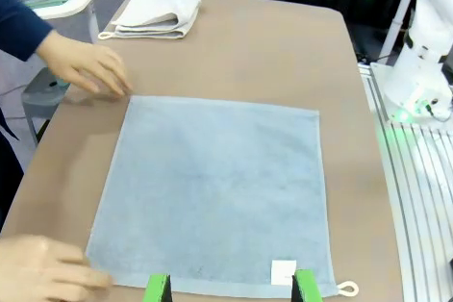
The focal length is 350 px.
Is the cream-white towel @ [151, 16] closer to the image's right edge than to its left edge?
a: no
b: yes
a
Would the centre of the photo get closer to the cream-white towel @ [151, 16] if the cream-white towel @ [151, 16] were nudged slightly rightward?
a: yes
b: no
a
